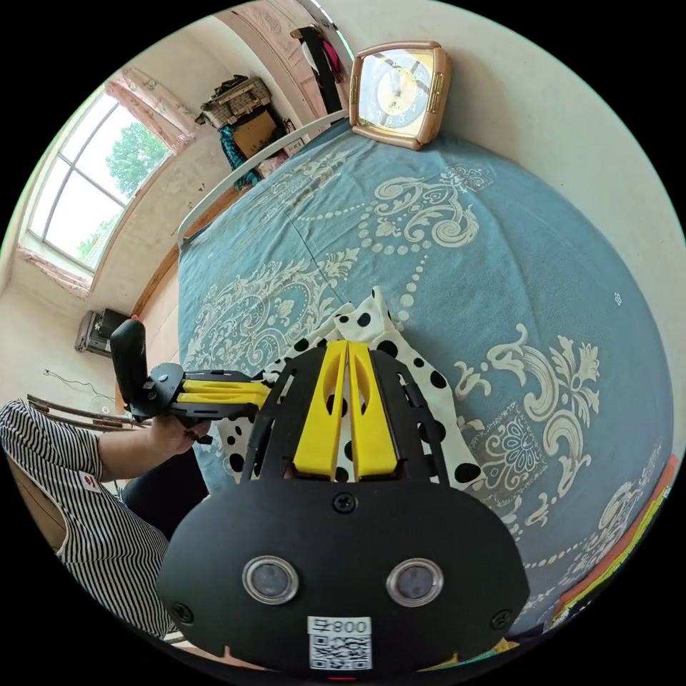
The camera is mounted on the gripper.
Prompt: Which is closer: the point at (266,330), the point at (461,338)? Tell me briefly.
Response: The point at (461,338) is closer to the camera.

Prompt: Find the real distance, not the image one, between the point at (269,258) and the point at (461,338). (Unit: centimeters) Tell me briefly.
Response: About 46.6 cm, straight-line.

Prompt: what depth is the point at (391,219) at
(Unit: centimeters) Tell me briefly.
Response: Depth: 36.6 cm.

Prompt: Estimate, in the real 3D scene, the distance from the point at (473,201) to the point at (387,302). (Unit: centimeters) Tell me briefly.
Response: The distance is about 31.0 cm.

Prompt: Which is the more faraway one, the point at (465,247) or the point at (269,258)? Tell me briefly.
Response: The point at (269,258) is more distant.

